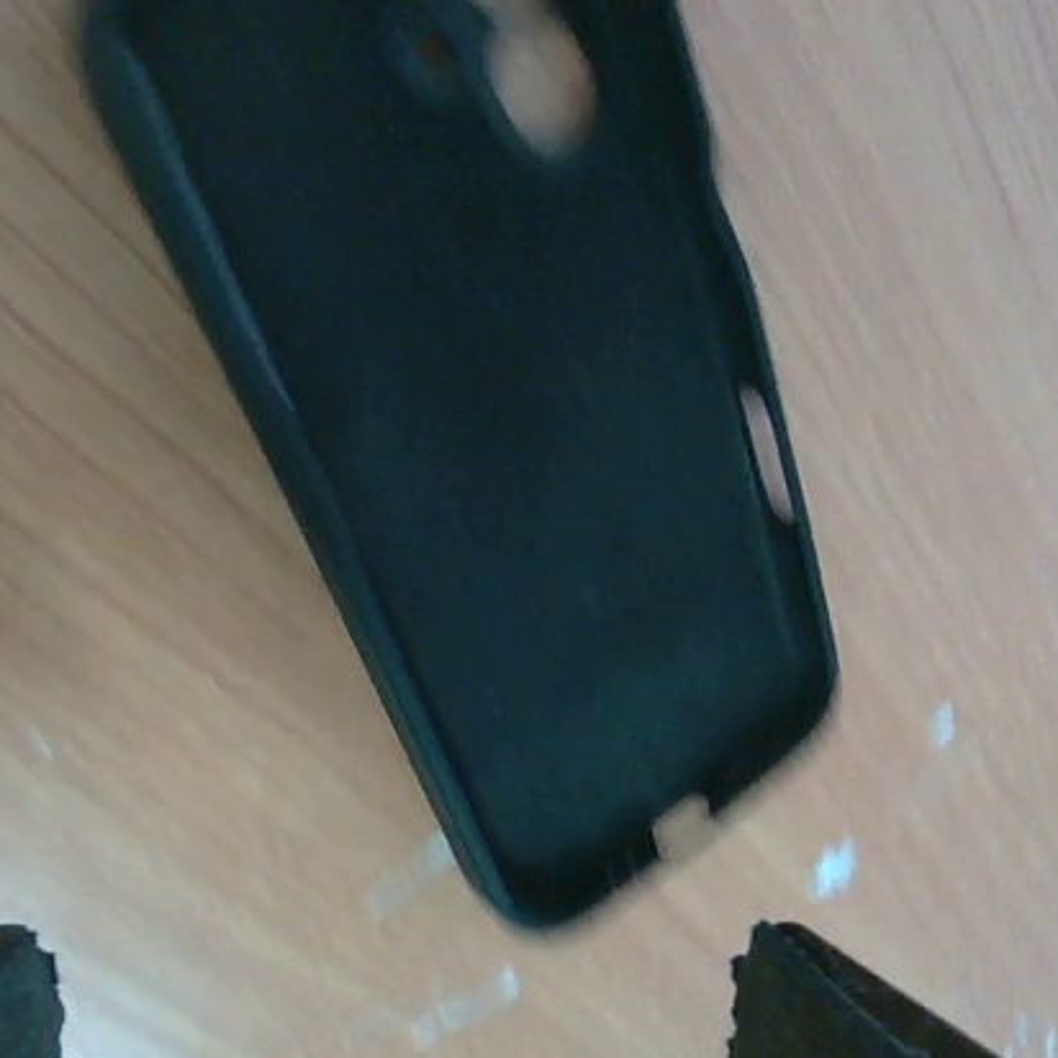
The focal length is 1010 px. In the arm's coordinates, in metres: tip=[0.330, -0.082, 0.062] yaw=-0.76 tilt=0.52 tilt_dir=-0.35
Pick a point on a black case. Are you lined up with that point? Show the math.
Black case: pixel (489, 347)
Where the gripper would land: (219, 791)
Error right in the image ≈ 0.040 m
Error up in the image ≈ 0.060 m
Image right, in the arm's axes = (cos(yaw), sin(yaw)) = (cos(-0.76), sin(-0.76)) = (0.725, -0.689)
Image up, in the arm's axes = (-sin(yaw), cos(yaw)) = (0.689, 0.725)
Move = error right · image right + error up · image up = 0.040 · (0.725, -0.689) + 0.060 · (0.689, 0.725) = (0.070, 0.016) m
New position = tip + move = (0.330, -0.082) + (0.070, 0.016) = (0.400, -0.066) m
Distance to move = √(0.070² + 0.016²) = 0.072 m
Lined up (within 0.02 m)? 0.072 ≥ 0.02, so no
